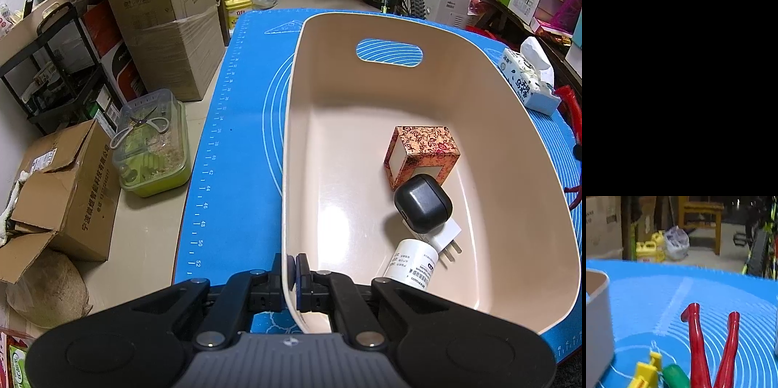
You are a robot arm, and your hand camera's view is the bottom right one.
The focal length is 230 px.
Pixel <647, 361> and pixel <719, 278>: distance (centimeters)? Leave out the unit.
28.7
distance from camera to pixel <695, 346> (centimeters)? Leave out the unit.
14.0
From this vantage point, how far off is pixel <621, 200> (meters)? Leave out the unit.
1.235
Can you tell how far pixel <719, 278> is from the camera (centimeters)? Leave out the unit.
52.9
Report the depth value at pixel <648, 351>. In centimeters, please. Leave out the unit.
32.2
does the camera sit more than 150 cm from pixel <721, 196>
Yes.
